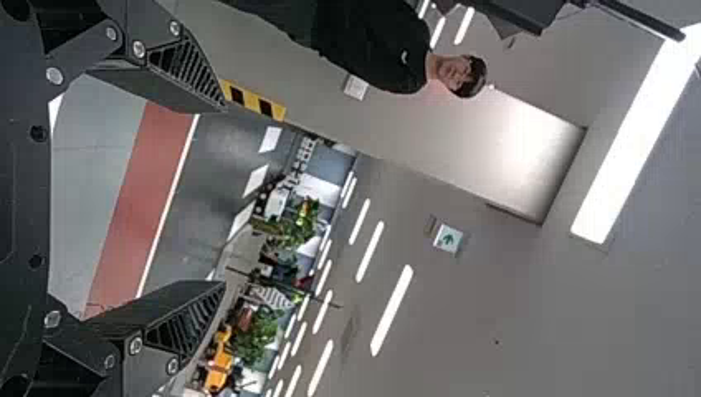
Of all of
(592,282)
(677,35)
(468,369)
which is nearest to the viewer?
(677,35)

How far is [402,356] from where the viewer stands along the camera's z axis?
386.2 cm

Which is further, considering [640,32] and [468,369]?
[468,369]

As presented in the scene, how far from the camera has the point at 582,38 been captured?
2.822 metres

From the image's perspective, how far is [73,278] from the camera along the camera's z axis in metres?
2.103

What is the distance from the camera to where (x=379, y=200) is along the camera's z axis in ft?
25.876

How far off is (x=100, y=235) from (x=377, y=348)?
11.634ft

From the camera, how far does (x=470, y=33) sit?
5.376 m

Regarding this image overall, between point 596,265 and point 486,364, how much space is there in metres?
1.060

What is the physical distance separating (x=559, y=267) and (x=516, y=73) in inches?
92.42

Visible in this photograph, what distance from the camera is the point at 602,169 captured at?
2.061 m

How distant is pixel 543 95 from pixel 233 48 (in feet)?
8.314

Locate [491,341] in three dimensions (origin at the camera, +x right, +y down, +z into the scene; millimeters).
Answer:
(997, 1024, 2520)

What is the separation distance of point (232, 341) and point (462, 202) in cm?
759.9

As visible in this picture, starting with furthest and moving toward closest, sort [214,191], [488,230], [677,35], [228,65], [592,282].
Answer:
[214,191], [488,230], [228,65], [592,282], [677,35]

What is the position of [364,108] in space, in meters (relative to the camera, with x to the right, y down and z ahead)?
(0.085, -0.556, 2.241)

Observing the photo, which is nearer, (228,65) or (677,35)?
(677,35)

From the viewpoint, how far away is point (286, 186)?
10194mm

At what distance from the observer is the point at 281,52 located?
215.2 centimetres

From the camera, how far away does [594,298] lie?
184.5 cm

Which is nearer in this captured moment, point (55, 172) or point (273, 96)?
point (55, 172)

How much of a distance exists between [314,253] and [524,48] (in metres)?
8.667

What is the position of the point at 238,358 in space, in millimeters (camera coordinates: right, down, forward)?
(-2861, 4115, 9087)
